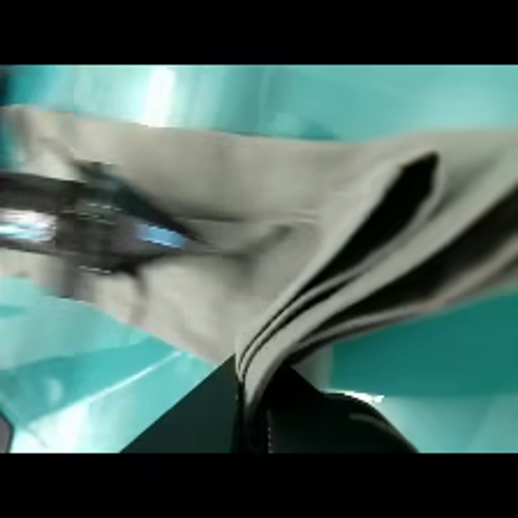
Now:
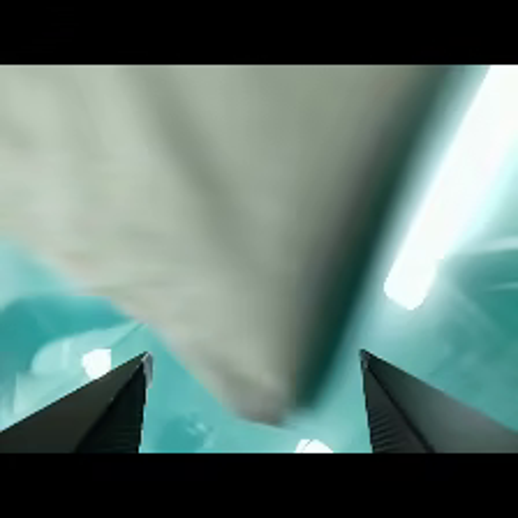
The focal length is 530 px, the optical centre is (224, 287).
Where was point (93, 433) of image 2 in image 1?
on the gripper
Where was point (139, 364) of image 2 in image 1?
on the gripper
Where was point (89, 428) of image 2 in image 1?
on the gripper
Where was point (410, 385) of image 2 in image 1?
on the gripper
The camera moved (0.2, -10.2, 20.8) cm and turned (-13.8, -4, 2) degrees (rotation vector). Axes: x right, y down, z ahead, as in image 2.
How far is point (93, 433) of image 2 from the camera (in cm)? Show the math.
Match in image 1: it moves with the camera, so can't triangulate
Estimated depth ≈ 12.3 cm
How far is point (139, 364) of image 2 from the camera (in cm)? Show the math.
Match in image 1: it moves with the camera, so can't triangulate
Estimated depth ≈ 15.8 cm
